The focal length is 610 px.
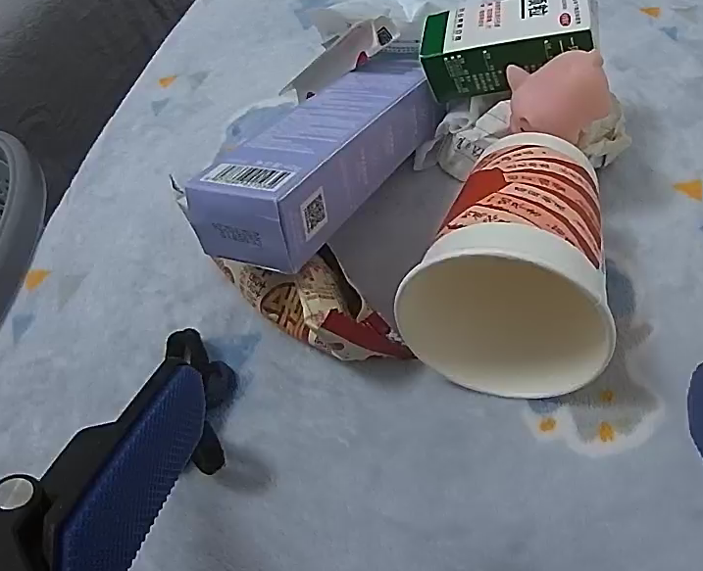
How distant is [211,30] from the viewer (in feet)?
1.414

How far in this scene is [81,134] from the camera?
0.680 m

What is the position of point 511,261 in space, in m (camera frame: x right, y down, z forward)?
(0.045, -0.006, 0.167)

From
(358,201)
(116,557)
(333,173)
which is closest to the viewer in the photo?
(116,557)

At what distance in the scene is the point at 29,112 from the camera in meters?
0.600

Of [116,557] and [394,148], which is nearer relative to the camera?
[116,557]

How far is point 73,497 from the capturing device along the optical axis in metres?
0.076

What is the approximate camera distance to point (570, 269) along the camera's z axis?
0.537ft

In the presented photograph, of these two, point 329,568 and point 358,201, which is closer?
point 329,568

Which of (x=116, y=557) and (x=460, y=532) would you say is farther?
(x=460, y=532)

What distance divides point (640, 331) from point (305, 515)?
14.4 centimetres

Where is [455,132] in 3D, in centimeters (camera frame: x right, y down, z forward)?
(4.8, -7.1, 27.2)

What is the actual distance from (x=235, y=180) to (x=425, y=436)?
11.3 cm

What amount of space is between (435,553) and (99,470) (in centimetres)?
13.7

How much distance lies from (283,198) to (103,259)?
0.510 ft

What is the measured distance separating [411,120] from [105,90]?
589mm

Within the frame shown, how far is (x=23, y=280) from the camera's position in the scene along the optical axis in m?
0.305

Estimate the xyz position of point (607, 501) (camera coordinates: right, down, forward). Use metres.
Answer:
(0.083, 0.076, 0.182)

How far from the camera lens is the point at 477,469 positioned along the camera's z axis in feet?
0.658

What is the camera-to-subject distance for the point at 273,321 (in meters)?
0.252

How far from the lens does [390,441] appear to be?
0.214 m

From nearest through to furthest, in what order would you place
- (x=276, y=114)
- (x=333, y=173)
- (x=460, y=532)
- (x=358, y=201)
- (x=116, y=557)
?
(x=116, y=557) < (x=460, y=532) < (x=333, y=173) < (x=358, y=201) < (x=276, y=114)

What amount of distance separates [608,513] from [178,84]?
36.4 cm
